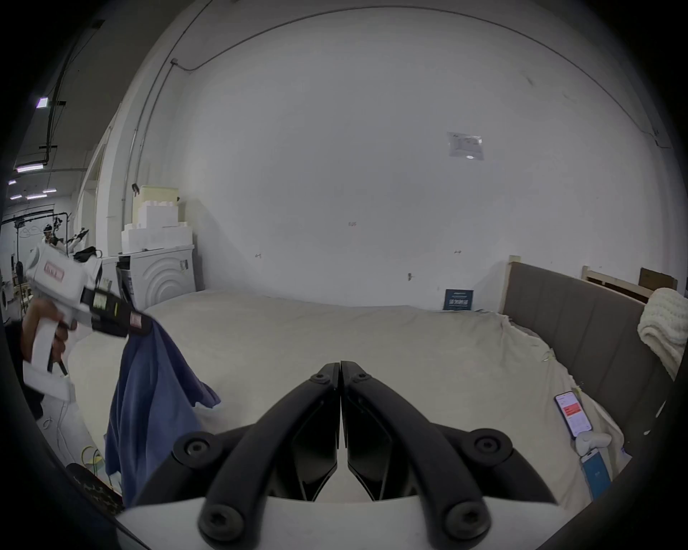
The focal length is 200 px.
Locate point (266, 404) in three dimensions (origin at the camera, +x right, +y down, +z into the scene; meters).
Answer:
(-0.186, 0.309, 0.403)

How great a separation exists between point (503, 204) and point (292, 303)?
1.376 meters

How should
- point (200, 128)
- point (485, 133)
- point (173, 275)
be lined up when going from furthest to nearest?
1. point (200, 128)
2. point (173, 275)
3. point (485, 133)

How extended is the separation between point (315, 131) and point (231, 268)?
1.121 m

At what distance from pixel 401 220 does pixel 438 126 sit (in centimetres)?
64.3

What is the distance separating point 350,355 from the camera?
25.12 inches

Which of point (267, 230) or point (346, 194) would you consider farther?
point (267, 230)

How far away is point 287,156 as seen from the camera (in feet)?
3.713

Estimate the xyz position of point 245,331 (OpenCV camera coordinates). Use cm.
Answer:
(-40.8, 22.8, 75.8)

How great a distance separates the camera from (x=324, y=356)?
0.627 meters

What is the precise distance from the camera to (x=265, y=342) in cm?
68.4

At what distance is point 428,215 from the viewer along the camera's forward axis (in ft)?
3.380

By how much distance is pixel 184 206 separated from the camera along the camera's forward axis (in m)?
1.404

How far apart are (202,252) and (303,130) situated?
1227 mm

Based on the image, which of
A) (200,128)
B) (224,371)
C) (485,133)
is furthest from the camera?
(200,128)

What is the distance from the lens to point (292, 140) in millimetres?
1103

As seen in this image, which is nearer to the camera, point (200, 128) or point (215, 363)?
point (215, 363)

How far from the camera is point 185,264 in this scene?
1.234 meters

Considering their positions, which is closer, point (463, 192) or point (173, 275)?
point (463, 192)

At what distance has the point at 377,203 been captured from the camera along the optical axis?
3.539 feet

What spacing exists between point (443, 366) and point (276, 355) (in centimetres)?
53.8

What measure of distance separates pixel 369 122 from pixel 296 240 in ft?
2.812

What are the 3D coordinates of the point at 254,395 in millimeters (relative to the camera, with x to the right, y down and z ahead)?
(-228, 303, 428)
